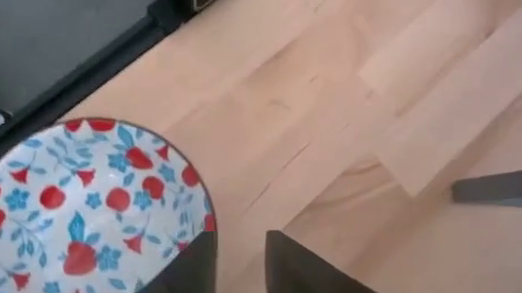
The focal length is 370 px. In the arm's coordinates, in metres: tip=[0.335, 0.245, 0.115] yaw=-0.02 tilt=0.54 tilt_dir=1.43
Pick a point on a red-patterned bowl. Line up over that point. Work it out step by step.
Red-patterned bowl: at (81, 220)
Spot straight below the gripper: (210, 247)
Offset right in the picture: about -0.076 m
Offset up in the picture: about 0.014 m
Picture right, in the arm's axes = (cos(yaw), sin(yaw)) = (cos(-0.02), sin(-0.02)) = (1.000, -0.020)
Picture up, in the arm's axes = (-sin(yaw), cos(yaw)) = (0.020, 1.000)
Move = offset right * picture right + offset up * picture up = -0.076 * (1.000, -0.020) + 0.014 * (0.020, 1.000) = (-0.076, 0.016) m
New position = tip + move = (0.335, 0.245) + (-0.076, 0.016) = (0.259, 0.261) m
Distance to move = sqrt((-0.076)^2 + 0.016^2) = 0.078 m
Lined up already (within 0.02 m)? 0.078 >= 0.02, so no
